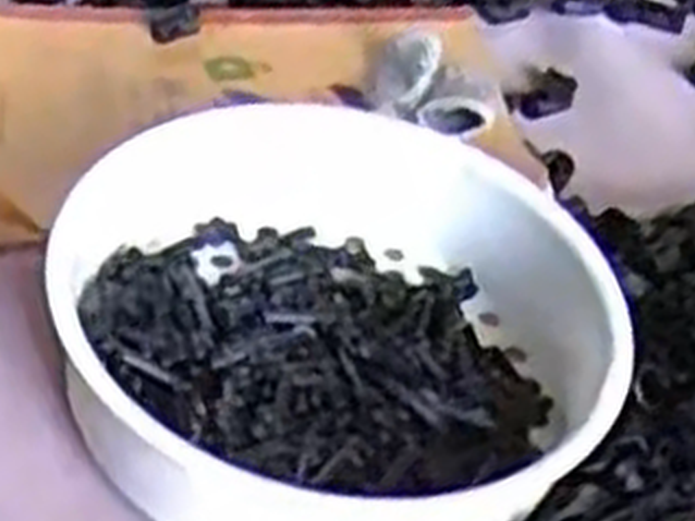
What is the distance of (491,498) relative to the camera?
0.396 m

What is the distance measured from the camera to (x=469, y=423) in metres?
0.441

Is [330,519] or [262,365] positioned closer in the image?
[330,519]

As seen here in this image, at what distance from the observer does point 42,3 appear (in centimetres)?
62.0

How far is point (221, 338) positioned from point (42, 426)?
0.192ft

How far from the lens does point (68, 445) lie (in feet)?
1.410

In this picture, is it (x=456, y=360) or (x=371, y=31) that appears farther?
(x=371, y=31)

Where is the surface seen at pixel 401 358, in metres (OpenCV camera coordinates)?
(0.016, 0.029, 0.456)

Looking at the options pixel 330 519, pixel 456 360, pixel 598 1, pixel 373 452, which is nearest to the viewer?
pixel 330 519

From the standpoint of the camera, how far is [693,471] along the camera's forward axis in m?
0.426

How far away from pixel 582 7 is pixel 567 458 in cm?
30.7

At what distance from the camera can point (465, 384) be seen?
455 millimetres

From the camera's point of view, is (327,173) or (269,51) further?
(269,51)

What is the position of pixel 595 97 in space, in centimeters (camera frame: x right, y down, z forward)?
(9.9, -6.6, 61.9)

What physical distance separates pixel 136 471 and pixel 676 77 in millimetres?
334

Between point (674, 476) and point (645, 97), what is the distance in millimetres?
233

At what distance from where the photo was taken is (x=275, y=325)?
457 mm

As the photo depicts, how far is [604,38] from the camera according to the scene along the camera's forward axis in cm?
64.8

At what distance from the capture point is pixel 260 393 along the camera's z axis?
1.400ft

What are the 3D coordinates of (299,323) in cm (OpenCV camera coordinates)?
(-1.5, 1.9, 46.2)

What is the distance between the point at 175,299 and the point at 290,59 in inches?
6.90

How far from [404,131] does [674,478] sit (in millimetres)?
140

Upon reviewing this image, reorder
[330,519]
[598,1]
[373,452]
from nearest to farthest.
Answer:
1. [330,519]
2. [373,452]
3. [598,1]
